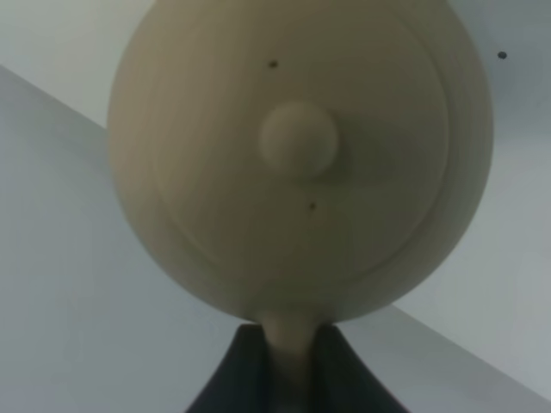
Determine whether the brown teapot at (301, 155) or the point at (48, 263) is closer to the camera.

the brown teapot at (301, 155)

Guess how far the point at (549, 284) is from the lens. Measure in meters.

approx. 0.267 meters

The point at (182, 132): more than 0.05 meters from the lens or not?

yes

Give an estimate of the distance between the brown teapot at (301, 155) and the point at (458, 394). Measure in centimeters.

approx. 31.8 centimeters

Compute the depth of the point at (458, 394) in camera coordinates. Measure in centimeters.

approx. 35.4 centimeters

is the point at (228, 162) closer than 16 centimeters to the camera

yes

